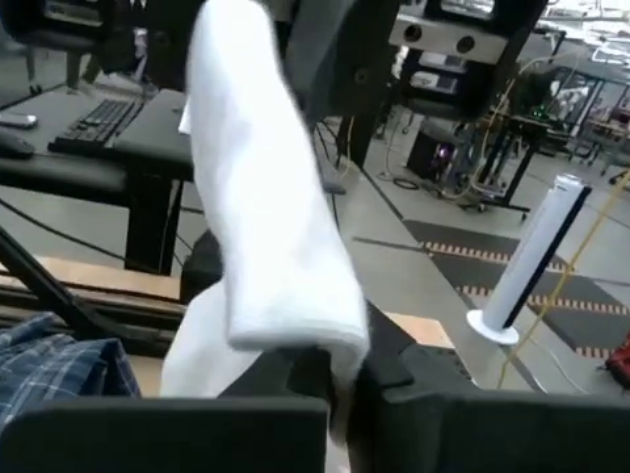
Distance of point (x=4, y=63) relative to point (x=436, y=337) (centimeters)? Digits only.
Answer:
533.2
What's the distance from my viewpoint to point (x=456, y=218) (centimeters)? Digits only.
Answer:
419.8
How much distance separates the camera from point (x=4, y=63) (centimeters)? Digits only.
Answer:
422.5
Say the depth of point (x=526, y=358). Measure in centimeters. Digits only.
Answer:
244.6
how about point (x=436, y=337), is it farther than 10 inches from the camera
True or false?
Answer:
true
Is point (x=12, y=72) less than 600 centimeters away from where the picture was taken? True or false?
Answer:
true
